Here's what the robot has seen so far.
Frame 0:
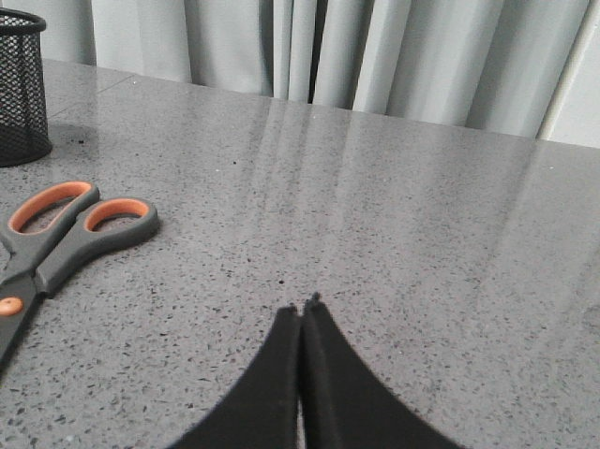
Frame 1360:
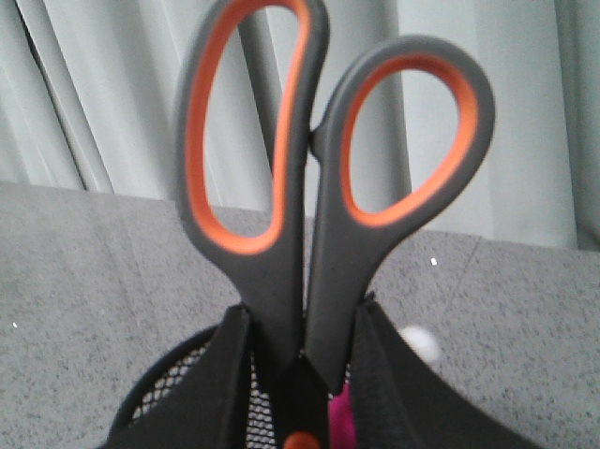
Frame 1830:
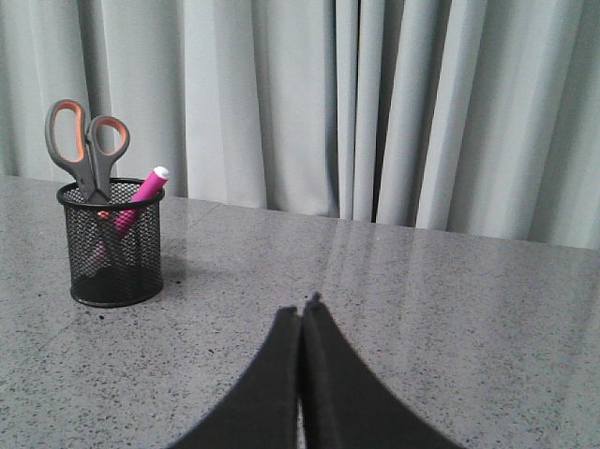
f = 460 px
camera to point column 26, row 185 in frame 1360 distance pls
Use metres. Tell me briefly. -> 0.758 m, roughly.
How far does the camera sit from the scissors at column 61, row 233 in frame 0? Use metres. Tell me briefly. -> It's 0.255 m away.
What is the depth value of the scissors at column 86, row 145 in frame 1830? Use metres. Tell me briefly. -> Roughly 0.440 m from the viewpoint.
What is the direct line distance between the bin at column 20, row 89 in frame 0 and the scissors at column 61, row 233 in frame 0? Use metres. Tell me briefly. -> approx 0.140 m
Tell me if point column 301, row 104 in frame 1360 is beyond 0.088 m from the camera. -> Yes.
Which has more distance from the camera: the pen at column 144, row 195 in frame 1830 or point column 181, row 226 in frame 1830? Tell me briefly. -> That's point column 181, row 226 in frame 1830.
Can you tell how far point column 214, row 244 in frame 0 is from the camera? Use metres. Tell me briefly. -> 0.284 m or so.
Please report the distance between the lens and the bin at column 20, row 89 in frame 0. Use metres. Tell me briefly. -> Looks like 0.327 m.
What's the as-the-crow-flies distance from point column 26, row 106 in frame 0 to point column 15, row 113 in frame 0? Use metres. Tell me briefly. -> Looks like 0.010 m.
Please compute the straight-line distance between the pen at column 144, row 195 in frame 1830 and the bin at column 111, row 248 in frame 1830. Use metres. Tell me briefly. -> I get 0.057 m.
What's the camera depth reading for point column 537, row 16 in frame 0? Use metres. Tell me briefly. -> Around 0.589 m.
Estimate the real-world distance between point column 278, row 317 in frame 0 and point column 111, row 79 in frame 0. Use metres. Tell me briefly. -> Around 0.566 m, point to point.
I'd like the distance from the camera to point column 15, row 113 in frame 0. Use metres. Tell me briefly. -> 0.332 m.
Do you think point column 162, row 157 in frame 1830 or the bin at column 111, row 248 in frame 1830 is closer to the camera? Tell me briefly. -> The bin at column 111, row 248 in frame 1830 is closer to the camera.
